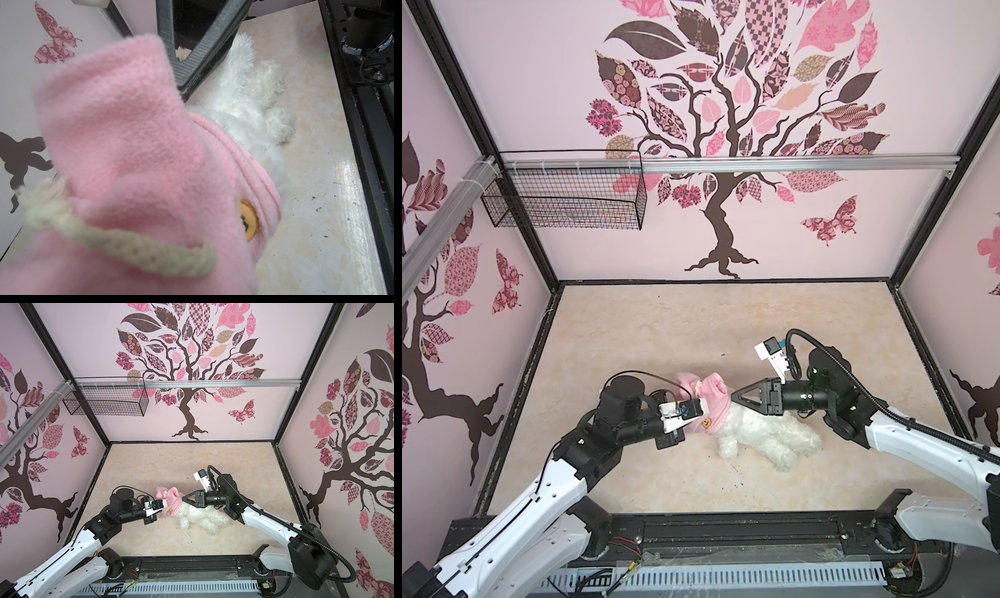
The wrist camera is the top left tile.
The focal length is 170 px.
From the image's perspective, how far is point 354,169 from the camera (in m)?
0.245

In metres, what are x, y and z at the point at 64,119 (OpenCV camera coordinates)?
(-0.039, -0.008, 0.047)

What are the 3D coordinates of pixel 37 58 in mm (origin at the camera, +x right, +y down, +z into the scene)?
(-498, -259, 485)

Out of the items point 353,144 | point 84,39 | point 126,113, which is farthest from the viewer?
point 84,39

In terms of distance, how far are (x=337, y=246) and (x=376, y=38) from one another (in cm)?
33.2

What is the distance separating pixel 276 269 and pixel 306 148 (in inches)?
6.92

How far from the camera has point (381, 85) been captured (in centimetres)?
27.4

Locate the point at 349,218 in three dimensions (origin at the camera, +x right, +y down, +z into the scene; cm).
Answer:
(19.4, 8.4, 22.1)

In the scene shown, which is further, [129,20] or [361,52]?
[129,20]

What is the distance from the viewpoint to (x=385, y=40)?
0.950ft

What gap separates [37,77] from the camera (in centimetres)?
48.8

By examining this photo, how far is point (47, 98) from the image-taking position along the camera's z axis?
4.6 centimetres

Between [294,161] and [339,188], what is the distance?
0.063 m

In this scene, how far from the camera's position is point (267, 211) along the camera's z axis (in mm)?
72

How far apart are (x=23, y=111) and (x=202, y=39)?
63.0 centimetres

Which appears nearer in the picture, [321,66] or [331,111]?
[331,111]

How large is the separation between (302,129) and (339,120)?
5.6 centimetres

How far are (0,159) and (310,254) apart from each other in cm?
70.2

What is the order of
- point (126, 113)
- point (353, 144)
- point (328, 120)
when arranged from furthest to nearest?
1. point (328, 120)
2. point (353, 144)
3. point (126, 113)

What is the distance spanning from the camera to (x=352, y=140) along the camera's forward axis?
265 mm

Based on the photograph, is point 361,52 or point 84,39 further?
point 84,39

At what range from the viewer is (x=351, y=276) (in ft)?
0.646

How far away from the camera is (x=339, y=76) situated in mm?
323
